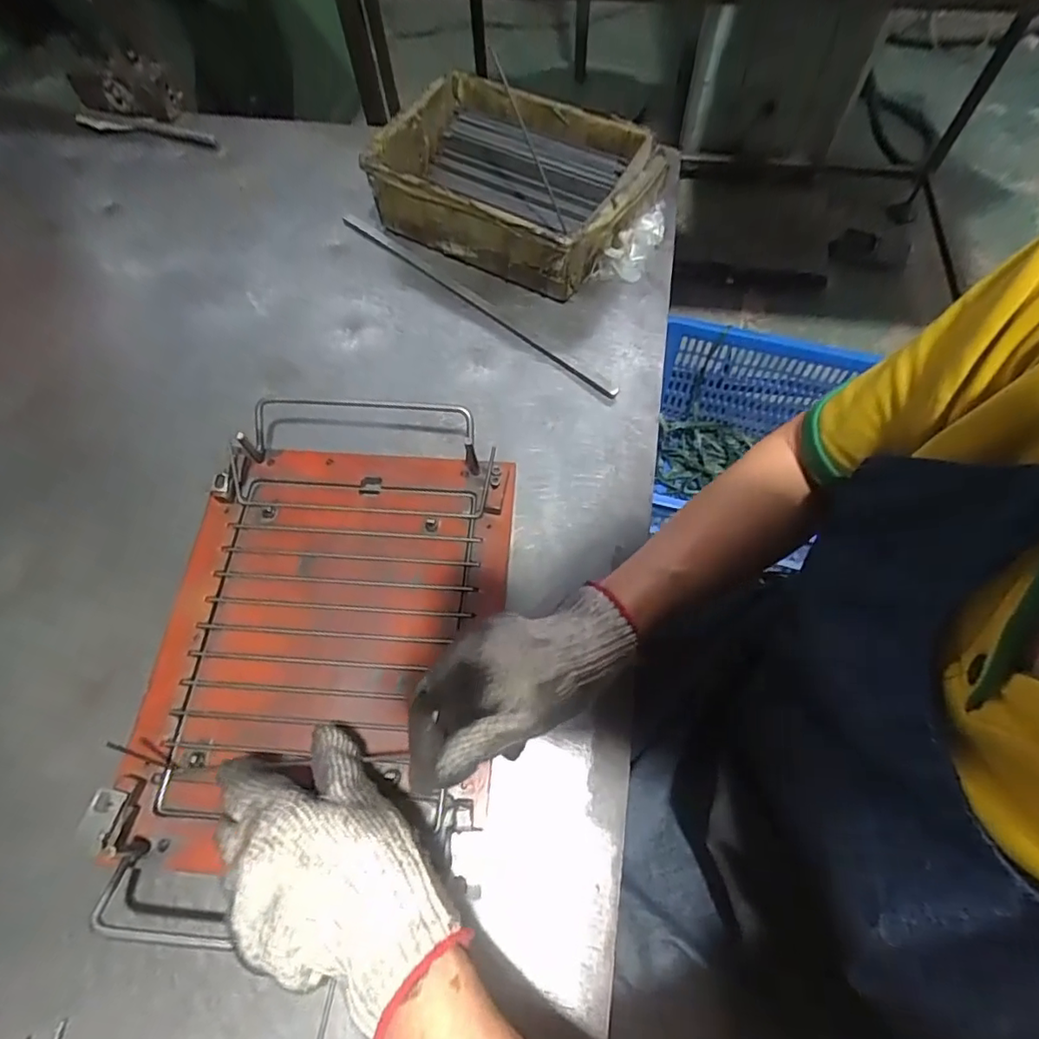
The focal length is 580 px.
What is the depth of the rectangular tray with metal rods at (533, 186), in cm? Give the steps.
Endpoints: (382, 126), (631, 224)
Real span ≈ 27.2 cm
Span in pixels = sqrt((631 - 382)^2 + (224 - 126)^2) = 268 px
Distance from the camera = focal length * real span / span in pixels = 580 * 27.2 / 268 = 58.9 cm
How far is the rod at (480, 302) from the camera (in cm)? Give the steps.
Endpoints: (344, 215), (617, 397)
Real span ≈ 32.6 cm
Span in pixels = sqrt((617 - 344)^2 + (397 - 215)^2) = 328 px
Distance from the camera = focal length * real span / span in pixels = 580 * 32.6 / 328 = 57.6 cm
